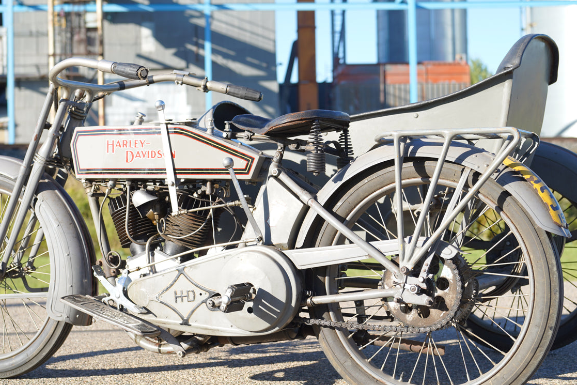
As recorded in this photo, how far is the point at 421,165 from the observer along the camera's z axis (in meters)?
2.65

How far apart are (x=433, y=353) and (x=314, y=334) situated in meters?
0.50

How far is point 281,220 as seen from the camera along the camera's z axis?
2.83 m

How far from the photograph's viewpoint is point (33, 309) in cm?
505

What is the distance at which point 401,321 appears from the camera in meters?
2.63

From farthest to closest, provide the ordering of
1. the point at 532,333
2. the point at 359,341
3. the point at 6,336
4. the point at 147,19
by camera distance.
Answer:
the point at 147,19
the point at 6,336
the point at 359,341
the point at 532,333

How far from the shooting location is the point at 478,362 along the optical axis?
3.41 m

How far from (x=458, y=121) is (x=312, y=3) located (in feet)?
59.5

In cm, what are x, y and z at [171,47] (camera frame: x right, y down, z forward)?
(-449, -558, 2562)

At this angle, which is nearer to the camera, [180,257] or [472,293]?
[472,293]

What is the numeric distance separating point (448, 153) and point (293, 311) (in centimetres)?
87

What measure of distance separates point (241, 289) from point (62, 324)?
98 centimetres

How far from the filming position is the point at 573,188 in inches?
137

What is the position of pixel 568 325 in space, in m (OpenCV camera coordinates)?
(1.47, 0.70, 3.57)

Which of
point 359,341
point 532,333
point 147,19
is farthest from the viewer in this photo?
point 147,19

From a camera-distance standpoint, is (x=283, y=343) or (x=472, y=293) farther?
(x=283, y=343)

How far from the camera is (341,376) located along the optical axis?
9.59ft

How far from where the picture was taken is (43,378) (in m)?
3.16

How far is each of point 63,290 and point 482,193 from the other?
1.90 metres

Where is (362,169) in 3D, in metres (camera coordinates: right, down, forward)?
(0.30, -0.09, 2.70)

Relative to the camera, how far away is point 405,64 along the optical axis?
89.2 feet

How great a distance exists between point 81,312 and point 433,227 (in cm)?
167
